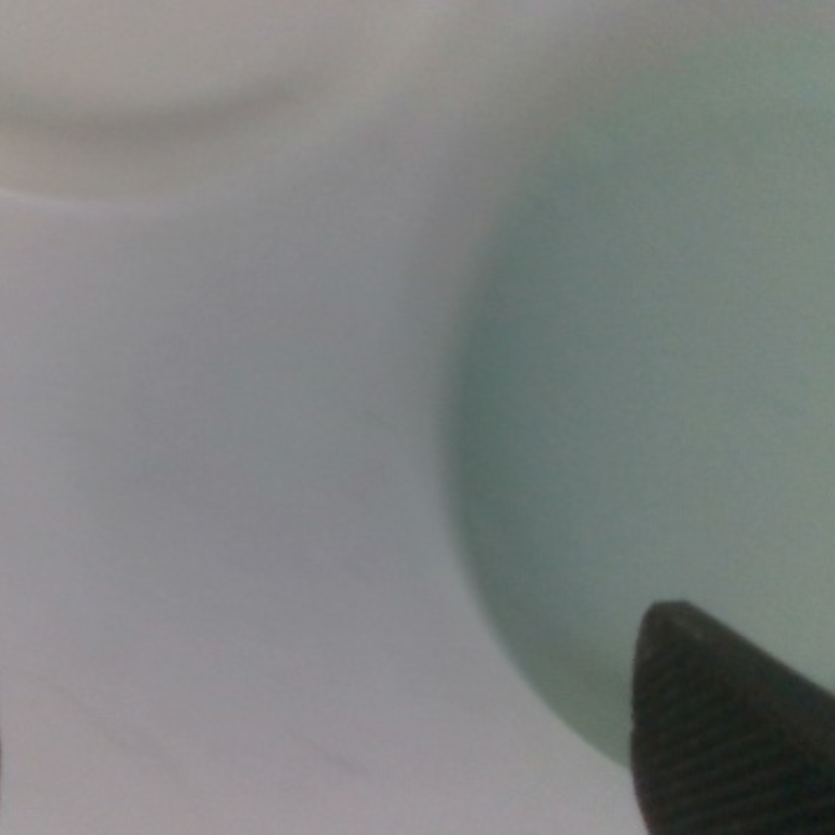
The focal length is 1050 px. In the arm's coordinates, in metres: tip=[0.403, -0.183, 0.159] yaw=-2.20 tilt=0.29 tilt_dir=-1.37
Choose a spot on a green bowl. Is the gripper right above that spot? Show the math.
Green bowl: pixel (748, 397)
Spot straight below the gripper: (192, 470)
Offset right in the image: about 0.140 m
Offset up in the image: about 0.010 m
Image right, in the arm's axes = (cos(yaw), sin(yaw)) = (cos(-2.20), sin(-2.20)) = (-0.589, -0.808)
Image up, in the arm's axes = (-sin(yaw), cos(yaw)) = (0.808, -0.589)
Move = offset right * image right + offset up * image up = 0.140 * (-0.589, -0.808) + 0.010 * (0.808, -0.589) = (-0.074, -0.119) m
New position = tip + move = (0.403, -0.183) + (-0.074, -0.119) = (0.329, -0.302) m
Length of the move = sqrt((-0.074)^2 + (-0.119)^2) = 0.140 m
Lined up (within 0.02 m)? 0.140 >= 0.02, so no
